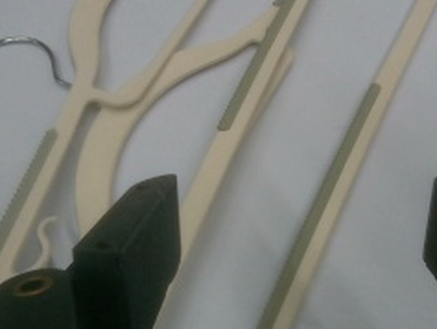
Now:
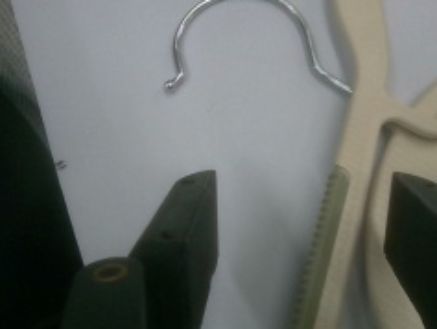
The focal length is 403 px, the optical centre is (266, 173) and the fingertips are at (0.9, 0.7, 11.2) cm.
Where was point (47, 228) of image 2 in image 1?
out of view
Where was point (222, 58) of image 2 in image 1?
out of view
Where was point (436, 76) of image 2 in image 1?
[134, 75]
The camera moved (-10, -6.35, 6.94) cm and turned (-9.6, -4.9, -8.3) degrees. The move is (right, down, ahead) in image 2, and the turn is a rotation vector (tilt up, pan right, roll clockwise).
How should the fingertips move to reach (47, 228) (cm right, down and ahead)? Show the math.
In image 1: out of view, so can't triangulate
Depth ~ 12.7 cm
Right of the camera = (x - centre x) * depth / focal length = (47 - 266) * 12.7 / 403 = -6.9 cm
Down from the camera = (y - centre y) * depth / focal length = (228 - 173) * 12.7 / 403 = 1.7 cm
From the fingertips = (right, down, depth) - fingertips = (-6.9, 1.7, 12.7) - (0.9, 0.7, 11.2) = (-7.8, 1.0, 1.5) cm
Between the fingers? no
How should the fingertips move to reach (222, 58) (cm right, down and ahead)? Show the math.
In image 1: out of view, so can't triangulate
Depth ~ 14.1 cm
Right of the camera = (x - centre x) * depth / focal length = (222 - 266) * 14.1 / 403 = -1.5 cm
Down from the camera = (y - centre y) * depth / focal length = (58 - 173) * 14.1 / 403 = -4.0 cm
From the fingertips = (right, down, depth) - fingertips = (-1.5, -4.0, 14.1) - (0.9, 0.7, 11.2) = (-2.4, -4.7, 2.9) cm
Between the fingers? no
